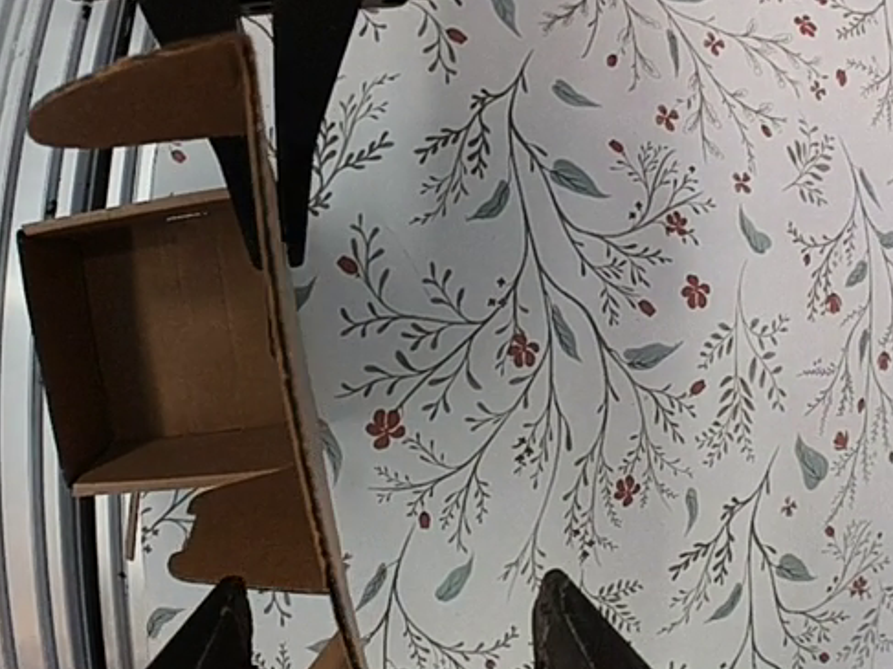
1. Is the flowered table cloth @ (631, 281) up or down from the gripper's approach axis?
down
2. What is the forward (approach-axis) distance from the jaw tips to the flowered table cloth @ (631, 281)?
20.2 cm
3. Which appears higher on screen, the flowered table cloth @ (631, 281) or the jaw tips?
the flowered table cloth @ (631, 281)
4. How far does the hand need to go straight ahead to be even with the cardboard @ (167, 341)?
17.0 cm
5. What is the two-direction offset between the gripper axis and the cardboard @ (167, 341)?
9.7 cm to the left, then 4.9 cm down
